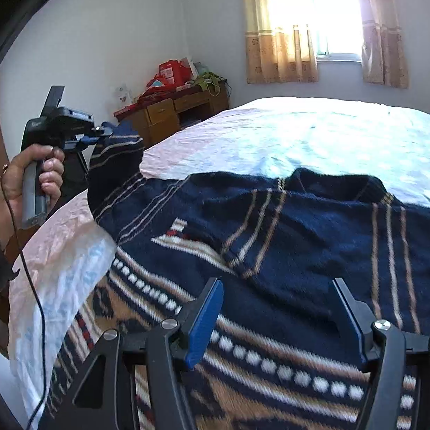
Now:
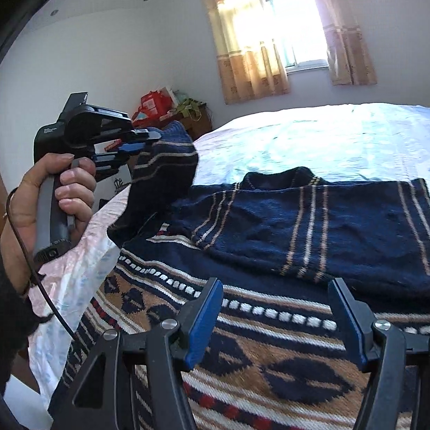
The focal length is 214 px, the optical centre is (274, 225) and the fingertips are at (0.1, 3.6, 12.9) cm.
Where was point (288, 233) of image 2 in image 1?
[367, 271]
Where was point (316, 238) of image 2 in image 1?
[401, 284]
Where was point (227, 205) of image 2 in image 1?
[275, 211]
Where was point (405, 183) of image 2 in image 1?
out of view
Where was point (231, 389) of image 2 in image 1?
out of view
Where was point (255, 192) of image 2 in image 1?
[312, 199]
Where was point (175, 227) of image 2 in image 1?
[197, 231]
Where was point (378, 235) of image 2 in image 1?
out of view
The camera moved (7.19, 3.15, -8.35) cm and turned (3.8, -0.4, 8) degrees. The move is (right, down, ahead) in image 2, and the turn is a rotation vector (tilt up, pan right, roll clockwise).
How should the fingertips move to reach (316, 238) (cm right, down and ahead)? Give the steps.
In image 1: (401, 284)
Lens distortion: too large to triangulate
Estimated depth ~ 23.8 cm
Right of the camera = (x - centre x) * depth / focal length = (316 - 274) * 23.8 / 214 = 4.7 cm
Down from the camera = (y - centre y) * depth / focal length = (238 - 225) * 23.8 / 214 = 1.4 cm
From the fingertips = (right, down, depth) - fingertips = (4.7, 1.4, 23.8) - (0.1, 3.6, 12.9) = (4.6, -2.2, 10.9) cm
If I closed now, would that point be between the fingertips? no
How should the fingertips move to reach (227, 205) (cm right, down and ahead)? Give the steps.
In image 1: (275, 211)
Lens distortion: small
With the camera's turn undone = (275, 211) rotated by (-3.8, 0.4, -8) degrees = (276, 225)
Disparity in x = 276 - 227 = 49 px
Pixels from centre = 276 - 274 = 2 px
Depth = (focal length * move right - pixels from centre * move ahead) / disparity = (214 * 7.19 - 2 * (-8.35)) / 49 = (1538.66 - (-16.7)) / 49 = 1555.36 / 49 = 31.7 cm
Right of the camera ~ -7.1 cm
Down from the camera ~ -3.1 cm
From the fingertips = (right, down, depth) - fingertips = (-7.1, -3.1, 31.7) - (0.1, 3.6, 12.9) = (-7.2, -6.7, 18.8) cm
If I closed now, would that point be between the fingertips? no
